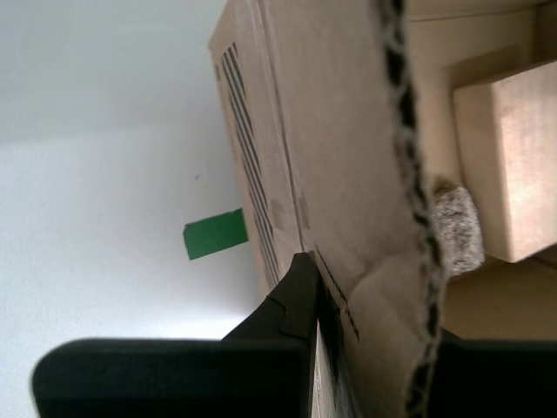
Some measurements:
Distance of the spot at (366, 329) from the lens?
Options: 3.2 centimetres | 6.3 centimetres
6.3 centimetres
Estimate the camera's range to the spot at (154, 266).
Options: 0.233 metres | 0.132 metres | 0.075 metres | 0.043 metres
0.233 metres
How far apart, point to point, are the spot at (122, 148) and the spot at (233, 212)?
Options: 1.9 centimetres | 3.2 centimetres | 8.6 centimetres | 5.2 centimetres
8.6 centimetres
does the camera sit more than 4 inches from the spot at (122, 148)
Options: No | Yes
Yes
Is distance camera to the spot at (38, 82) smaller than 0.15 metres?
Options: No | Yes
No
